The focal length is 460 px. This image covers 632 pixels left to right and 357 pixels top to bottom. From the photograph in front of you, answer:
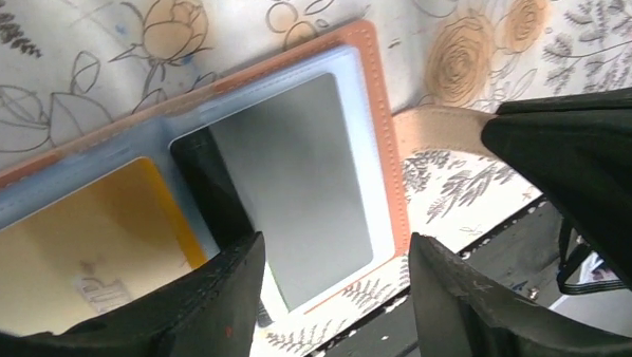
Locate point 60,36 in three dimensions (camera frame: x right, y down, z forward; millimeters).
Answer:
(-60, -34, 112)

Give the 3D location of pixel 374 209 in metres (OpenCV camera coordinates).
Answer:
(0.024, 0.013, 0.182)

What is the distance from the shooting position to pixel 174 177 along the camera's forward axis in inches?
5.33

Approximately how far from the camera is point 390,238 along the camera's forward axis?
197mm

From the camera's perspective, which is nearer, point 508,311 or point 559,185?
point 508,311

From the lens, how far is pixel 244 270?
0.113 metres

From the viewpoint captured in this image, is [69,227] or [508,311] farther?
[69,227]

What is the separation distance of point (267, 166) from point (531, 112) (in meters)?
0.092

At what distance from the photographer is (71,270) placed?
129 mm

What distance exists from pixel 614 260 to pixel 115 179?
0.158m

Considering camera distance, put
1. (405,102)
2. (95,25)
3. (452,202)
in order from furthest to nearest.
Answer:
(452,202) → (405,102) → (95,25)

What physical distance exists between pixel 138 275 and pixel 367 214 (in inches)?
3.39

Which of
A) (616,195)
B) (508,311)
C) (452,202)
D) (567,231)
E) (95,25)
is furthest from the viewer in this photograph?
(567,231)

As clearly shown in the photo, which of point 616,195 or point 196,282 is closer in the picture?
point 196,282

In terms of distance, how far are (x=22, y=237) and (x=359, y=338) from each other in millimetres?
160

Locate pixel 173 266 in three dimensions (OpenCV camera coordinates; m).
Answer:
(-0.044, 0.028, 0.144)

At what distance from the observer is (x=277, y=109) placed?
14.3cm

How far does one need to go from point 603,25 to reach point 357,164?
0.170m

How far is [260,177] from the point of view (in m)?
0.149

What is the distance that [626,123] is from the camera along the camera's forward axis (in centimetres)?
12.5

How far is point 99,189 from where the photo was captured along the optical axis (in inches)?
4.93

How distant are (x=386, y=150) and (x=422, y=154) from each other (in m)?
0.027

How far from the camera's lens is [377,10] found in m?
0.155
